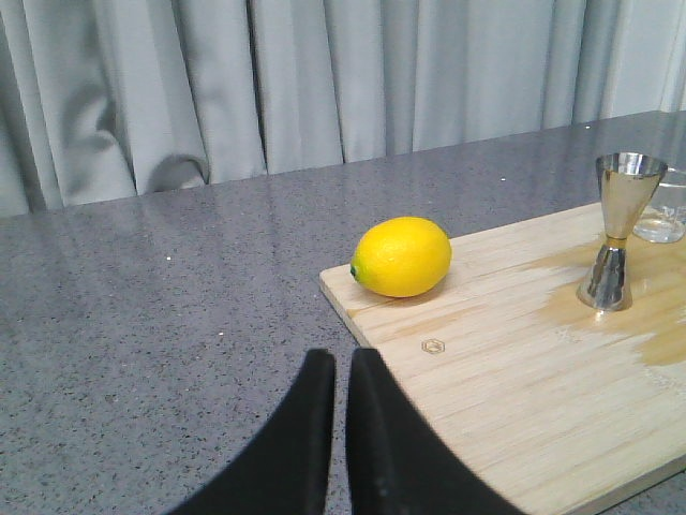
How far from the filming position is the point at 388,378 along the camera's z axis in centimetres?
10.0

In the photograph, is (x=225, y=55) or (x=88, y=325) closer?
(x=88, y=325)

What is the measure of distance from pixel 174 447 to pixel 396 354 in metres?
0.158

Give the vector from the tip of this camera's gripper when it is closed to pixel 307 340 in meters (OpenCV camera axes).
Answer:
(-0.029, 0.051, 0.309)

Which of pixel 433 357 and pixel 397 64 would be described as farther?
pixel 397 64

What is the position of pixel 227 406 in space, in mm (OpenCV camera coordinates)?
(-80, 117, 366)

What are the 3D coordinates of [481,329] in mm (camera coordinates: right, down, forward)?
(105, 71, 401)

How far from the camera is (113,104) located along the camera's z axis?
0.685 metres

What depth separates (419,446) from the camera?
7.8 centimetres

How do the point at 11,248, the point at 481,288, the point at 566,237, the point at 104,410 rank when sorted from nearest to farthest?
the point at 104,410
the point at 481,288
the point at 566,237
the point at 11,248

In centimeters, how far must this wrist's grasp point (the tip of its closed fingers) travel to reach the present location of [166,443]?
26.8

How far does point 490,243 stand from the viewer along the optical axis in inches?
20.71

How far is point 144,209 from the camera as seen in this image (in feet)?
2.211

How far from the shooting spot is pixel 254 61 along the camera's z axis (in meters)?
0.714

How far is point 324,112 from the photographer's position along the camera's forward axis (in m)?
0.762

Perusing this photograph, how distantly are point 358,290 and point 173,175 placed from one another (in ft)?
1.262

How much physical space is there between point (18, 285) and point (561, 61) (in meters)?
0.834

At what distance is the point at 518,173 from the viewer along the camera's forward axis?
73.9cm

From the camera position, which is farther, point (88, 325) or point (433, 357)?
point (88, 325)

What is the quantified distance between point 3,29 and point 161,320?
1.323 feet

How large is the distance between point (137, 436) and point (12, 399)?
0.109 m

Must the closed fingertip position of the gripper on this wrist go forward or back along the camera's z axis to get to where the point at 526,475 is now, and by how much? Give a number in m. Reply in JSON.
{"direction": "forward", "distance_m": 0.175}

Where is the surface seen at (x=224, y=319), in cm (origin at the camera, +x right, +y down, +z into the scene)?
(-10.3, 7.2, 45.6)

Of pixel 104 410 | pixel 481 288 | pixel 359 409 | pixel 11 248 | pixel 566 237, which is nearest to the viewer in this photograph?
pixel 359 409

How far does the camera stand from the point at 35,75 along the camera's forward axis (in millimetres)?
619

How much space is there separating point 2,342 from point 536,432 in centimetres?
41.5

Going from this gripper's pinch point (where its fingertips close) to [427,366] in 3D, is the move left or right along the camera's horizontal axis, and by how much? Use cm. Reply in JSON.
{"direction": "right", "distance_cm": 5.8}
